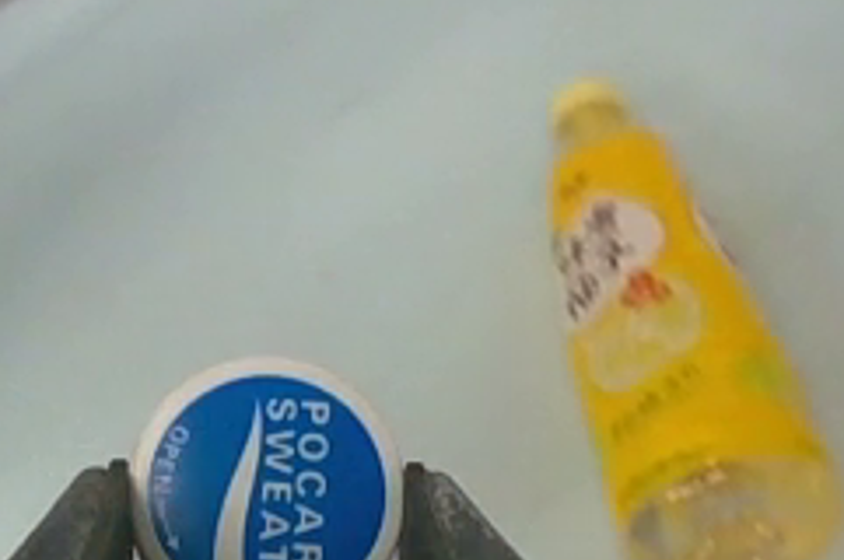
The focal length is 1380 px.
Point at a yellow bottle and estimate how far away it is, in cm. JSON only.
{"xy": [712, 460], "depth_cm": 39.6}
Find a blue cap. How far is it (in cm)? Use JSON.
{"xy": [260, 460], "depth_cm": 13.6}
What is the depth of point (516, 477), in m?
0.497
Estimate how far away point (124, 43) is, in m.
0.739
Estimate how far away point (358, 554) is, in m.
0.134
